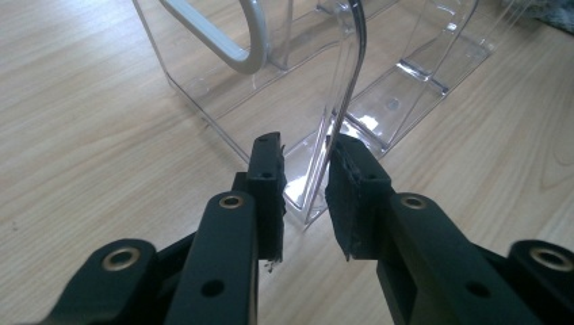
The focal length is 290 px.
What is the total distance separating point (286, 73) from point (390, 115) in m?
0.088

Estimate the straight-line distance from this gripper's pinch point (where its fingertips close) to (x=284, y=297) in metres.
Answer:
0.093

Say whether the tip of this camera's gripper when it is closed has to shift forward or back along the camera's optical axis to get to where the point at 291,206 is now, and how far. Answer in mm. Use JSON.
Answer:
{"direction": "forward", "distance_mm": 76}

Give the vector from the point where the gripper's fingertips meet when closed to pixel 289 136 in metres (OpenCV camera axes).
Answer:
(-0.003, -0.014, 0.100)

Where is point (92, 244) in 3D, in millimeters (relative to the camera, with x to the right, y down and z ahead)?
(-111, 47, 167)

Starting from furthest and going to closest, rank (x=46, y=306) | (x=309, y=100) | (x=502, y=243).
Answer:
1. (x=309, y=100)
2. (x=502, y=243)
3. (x=46, y=306)

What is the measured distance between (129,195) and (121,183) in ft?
0.036

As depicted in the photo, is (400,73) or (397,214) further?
(400,73)

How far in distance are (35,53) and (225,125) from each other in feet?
0.565

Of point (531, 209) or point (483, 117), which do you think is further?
point (483, 117)

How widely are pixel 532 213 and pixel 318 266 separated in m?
0.144

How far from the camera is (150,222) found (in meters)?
0.175

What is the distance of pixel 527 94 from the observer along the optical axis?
0.238 m

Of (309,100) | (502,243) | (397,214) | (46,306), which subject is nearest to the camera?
(397,214)

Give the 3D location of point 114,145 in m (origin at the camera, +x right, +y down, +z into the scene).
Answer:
(-0.117, -0.012, 0.199)

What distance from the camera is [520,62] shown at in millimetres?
256

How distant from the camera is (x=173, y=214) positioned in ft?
0.583

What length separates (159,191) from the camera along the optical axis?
18.4cm

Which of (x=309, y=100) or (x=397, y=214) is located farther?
(x=309, y=100)

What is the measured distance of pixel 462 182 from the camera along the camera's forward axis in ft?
0.644

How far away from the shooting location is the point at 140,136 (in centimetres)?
20.3

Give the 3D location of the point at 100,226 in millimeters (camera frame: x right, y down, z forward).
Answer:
(-110, 38, 172)

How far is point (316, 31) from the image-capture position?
0.262 meters

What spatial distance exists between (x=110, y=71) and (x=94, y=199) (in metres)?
0.110

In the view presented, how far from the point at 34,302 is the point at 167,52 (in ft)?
0.623

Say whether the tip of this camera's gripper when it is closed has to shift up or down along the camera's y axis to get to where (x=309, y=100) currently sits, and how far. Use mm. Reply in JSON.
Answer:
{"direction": "up", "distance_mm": 42}

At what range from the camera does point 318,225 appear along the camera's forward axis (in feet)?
0.586
